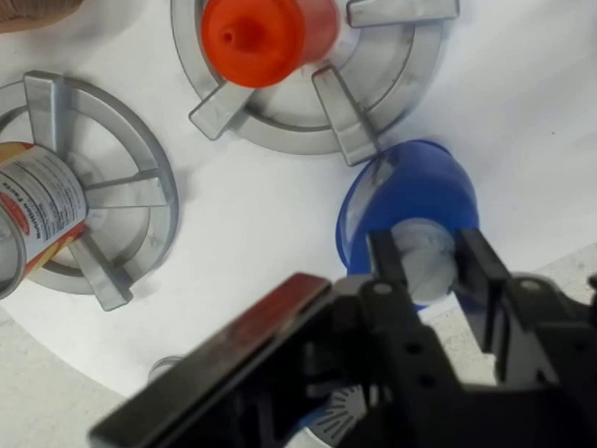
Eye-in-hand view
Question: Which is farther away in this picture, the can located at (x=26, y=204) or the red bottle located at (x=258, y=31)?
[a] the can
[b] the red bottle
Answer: a

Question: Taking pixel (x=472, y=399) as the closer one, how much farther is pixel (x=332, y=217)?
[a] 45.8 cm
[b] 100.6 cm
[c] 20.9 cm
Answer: c

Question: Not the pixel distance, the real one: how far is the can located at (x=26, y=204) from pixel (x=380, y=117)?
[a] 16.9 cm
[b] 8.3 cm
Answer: a

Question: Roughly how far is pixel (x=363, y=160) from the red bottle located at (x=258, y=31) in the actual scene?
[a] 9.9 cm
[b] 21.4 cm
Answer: a

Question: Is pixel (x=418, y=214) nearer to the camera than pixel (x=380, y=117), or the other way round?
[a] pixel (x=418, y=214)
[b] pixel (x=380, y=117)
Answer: a

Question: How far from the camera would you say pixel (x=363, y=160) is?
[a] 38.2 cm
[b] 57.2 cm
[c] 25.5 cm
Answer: c

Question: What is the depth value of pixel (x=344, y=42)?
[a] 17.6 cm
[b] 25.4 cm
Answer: b

